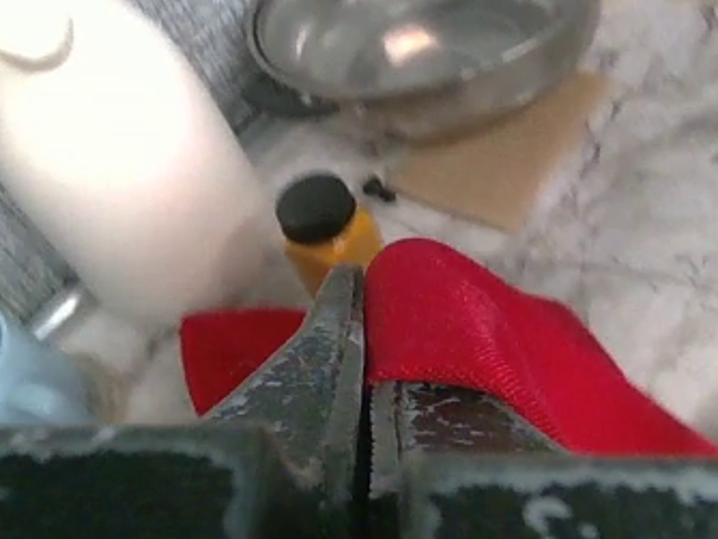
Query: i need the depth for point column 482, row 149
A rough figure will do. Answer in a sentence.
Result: Along the camera's viewing axis, point column 482, row 149 is 0.58 metres out.
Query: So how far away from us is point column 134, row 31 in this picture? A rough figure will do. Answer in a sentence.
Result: Relative to the camera, point column 134, row 31 sits at a depth of 0.45 metres.
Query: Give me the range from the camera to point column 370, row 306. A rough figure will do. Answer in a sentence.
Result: Point column 370, row 306 appears at a camera distance of 0.12 metres.
